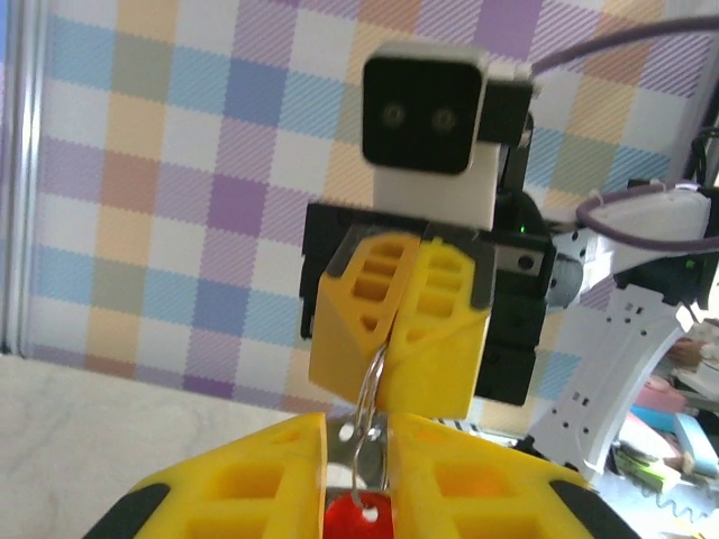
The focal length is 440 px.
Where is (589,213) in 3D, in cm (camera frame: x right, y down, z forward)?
(18.7, -4.5, 34.8)

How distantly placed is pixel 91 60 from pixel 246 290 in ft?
1.394

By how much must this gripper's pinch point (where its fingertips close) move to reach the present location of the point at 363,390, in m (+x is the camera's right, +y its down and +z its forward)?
(0.002, -0.007, 0.012)

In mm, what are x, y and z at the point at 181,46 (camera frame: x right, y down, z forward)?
(-260, -341, 663)

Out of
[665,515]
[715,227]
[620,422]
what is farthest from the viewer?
[665,515]

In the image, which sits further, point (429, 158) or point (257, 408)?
point (257, 408)

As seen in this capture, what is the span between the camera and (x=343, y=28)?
65.6cm

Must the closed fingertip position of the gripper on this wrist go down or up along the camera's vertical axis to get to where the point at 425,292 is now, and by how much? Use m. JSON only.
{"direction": "up", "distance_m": 0.029}

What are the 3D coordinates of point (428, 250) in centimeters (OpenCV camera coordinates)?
(2.5, -0.7, 14.7)

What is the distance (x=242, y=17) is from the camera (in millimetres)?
654

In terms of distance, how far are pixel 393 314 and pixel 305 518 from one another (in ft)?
0.210

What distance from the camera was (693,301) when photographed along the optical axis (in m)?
0.402

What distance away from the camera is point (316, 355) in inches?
5.09

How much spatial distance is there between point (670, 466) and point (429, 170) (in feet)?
2.872

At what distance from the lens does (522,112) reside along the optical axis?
154 millimetres

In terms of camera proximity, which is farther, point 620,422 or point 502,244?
point 620,422

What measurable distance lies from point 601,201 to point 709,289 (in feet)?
0.445

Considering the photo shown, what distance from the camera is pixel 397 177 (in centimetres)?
17.6

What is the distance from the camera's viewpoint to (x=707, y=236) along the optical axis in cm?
38.5

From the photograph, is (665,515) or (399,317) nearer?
(399,317)

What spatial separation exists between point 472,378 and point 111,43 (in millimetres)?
771

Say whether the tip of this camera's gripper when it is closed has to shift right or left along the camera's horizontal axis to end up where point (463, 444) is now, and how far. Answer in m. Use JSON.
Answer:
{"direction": "right", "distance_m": 0.018}

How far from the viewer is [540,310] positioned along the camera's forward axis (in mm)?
171

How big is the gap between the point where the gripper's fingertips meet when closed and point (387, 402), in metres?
0.015

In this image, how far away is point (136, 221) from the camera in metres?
0.719

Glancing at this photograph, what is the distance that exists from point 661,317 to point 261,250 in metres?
0.549

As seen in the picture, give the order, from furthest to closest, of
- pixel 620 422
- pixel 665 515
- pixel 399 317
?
pixel 665 515 > pixel 620 422 > pixel 399 317
